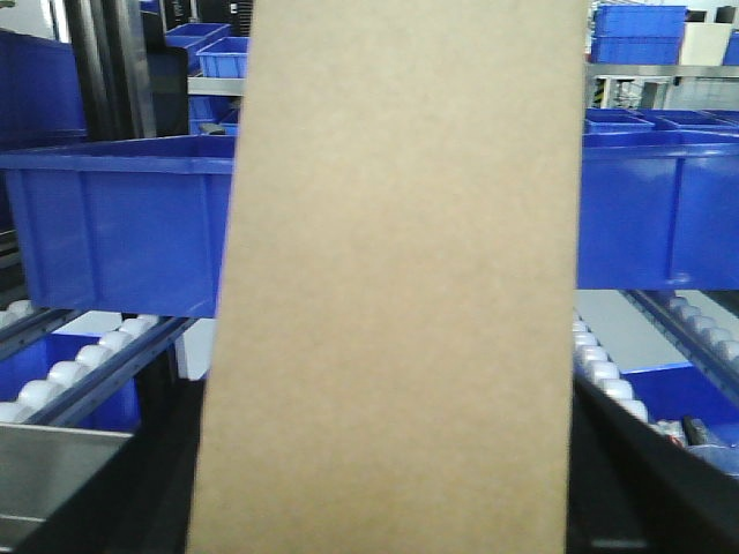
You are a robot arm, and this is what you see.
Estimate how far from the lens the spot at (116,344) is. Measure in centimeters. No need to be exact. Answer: 56
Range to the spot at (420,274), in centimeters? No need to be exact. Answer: 8
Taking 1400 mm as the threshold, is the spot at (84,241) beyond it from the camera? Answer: Nope.
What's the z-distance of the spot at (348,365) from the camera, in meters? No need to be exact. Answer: 0.08
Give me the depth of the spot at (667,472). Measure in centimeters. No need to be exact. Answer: 7
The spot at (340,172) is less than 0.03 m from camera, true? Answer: Nope.
